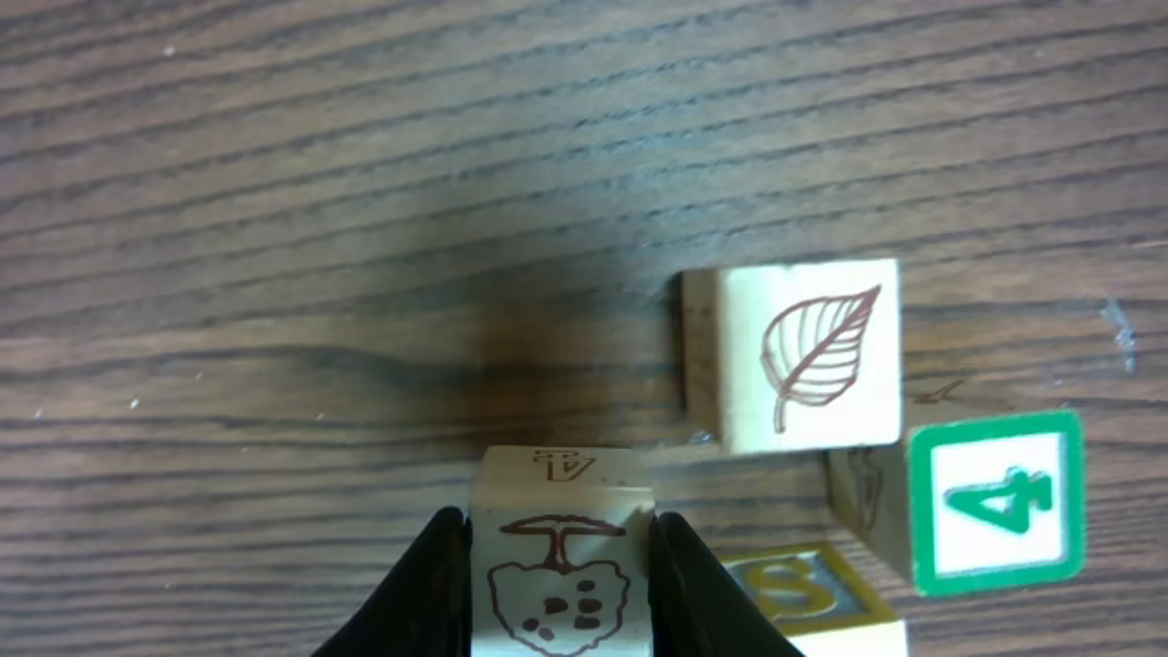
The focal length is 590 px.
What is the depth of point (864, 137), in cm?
12.3
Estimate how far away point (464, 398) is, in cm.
12.3
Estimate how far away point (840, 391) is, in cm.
9.5
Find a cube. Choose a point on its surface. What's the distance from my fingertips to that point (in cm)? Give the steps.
Where the fingertips would meet: pixel (577, 543), depth ≈ 9.5 cm
Cube: pixel (792, 325), depth ≈ 9.4 cm
Ahead = object depth - fingertip depth = 9.4 - 9.5 = -0.1 cm
Right of the fingertips ≈ 3.4 cm
Down from the fingertips ≈ -3.5 cm
Distance = √(ahead² + right² + down²) = √((-0.1)² + 3.4² + (-3.5)²) = 4.9 cm
